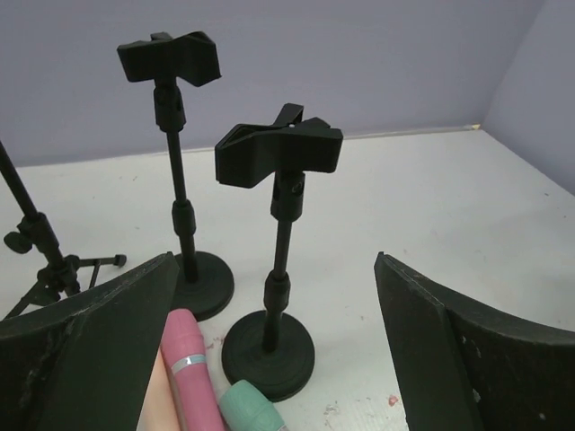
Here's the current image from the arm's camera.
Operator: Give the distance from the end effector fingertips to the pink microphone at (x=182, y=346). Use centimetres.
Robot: 27.9 centimetres.
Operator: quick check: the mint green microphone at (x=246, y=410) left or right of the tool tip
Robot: Left.
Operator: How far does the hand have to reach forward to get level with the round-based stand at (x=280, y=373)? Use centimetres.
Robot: 3.8 centimetres.
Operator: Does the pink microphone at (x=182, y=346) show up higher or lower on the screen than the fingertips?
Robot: Lower.
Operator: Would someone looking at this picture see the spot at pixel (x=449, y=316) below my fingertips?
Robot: Yes.
